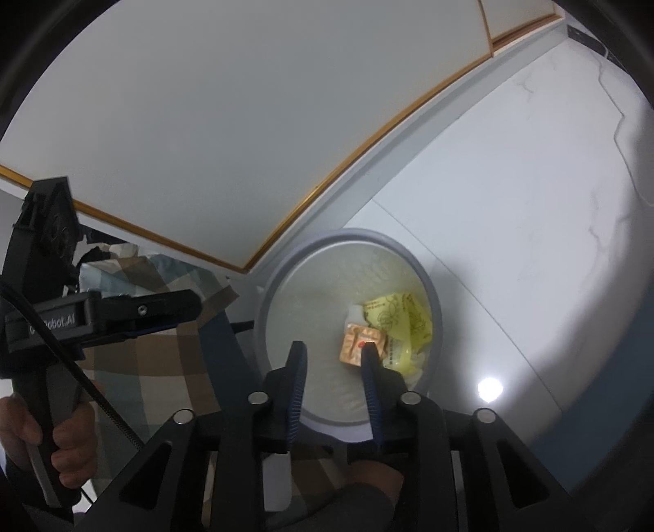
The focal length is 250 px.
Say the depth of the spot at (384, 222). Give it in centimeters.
~49.6 centimeters
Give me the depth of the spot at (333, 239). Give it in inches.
~10.2 inches
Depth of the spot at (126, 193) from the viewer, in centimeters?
~23.6 centimeters
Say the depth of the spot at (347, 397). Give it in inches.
~12.2 inches
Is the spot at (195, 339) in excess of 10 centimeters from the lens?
yes
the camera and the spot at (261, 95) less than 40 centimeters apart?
yes
